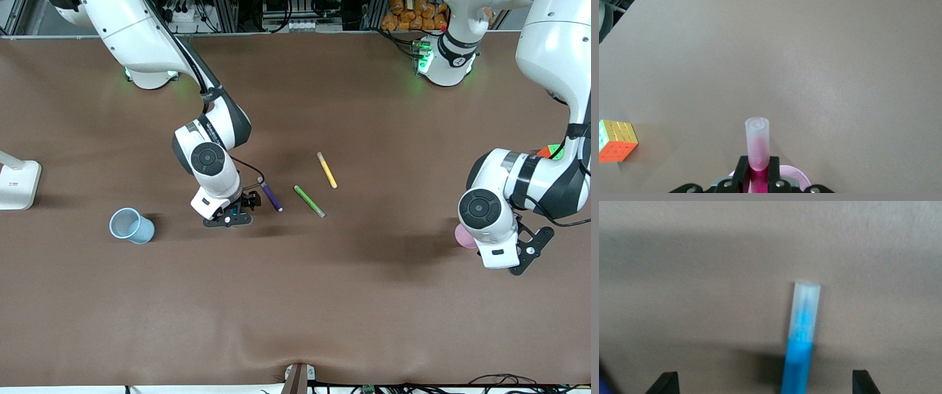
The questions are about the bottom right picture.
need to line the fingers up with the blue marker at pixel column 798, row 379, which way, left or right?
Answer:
right
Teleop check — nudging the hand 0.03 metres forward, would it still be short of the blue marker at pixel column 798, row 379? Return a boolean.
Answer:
False
